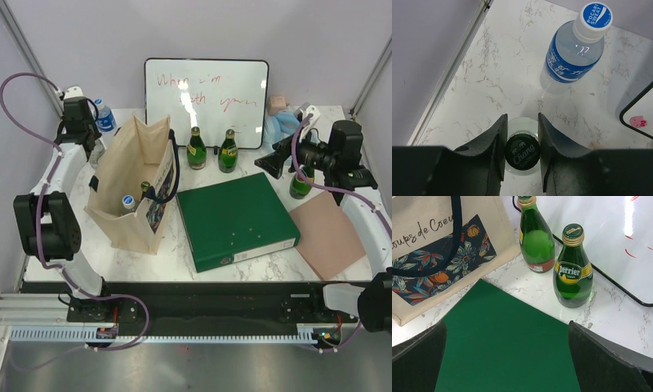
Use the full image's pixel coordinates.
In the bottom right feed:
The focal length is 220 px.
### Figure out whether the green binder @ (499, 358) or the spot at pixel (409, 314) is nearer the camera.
The green binder @ (499, 358).

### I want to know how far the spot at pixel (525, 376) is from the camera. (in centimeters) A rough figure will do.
The depth is 35 cm.

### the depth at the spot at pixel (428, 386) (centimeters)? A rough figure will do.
I'd say 11 cm.

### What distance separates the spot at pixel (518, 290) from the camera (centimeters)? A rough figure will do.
Close to 47 cm.

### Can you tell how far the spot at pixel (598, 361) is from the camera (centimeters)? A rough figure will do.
10 cm or so.

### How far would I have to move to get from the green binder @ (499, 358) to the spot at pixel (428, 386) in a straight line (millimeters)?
272 mm or so.

